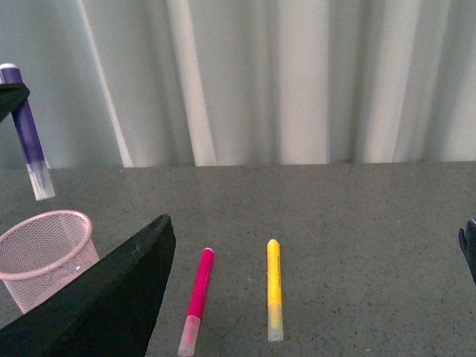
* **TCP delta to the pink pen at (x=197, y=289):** Left by 11 cm / down by 27 cm / forward by 19 cm
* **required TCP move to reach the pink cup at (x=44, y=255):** Left by 26 cm / down by 21 cm / forward by 19 cm
